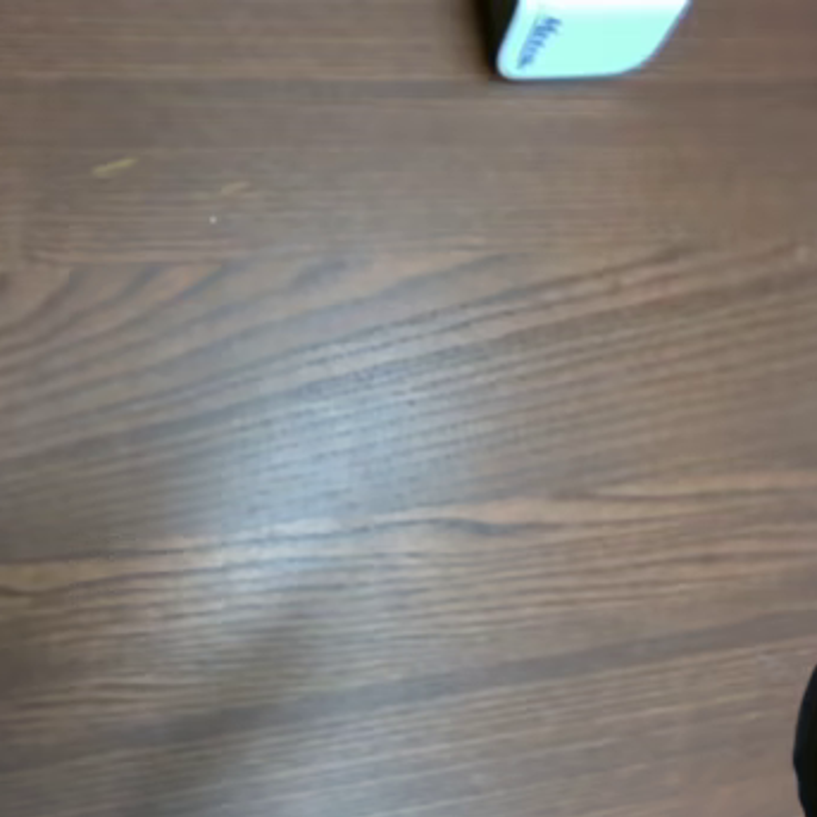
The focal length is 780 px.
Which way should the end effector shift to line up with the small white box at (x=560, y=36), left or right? Right
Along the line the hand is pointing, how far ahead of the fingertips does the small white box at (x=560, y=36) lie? 13.4 inches
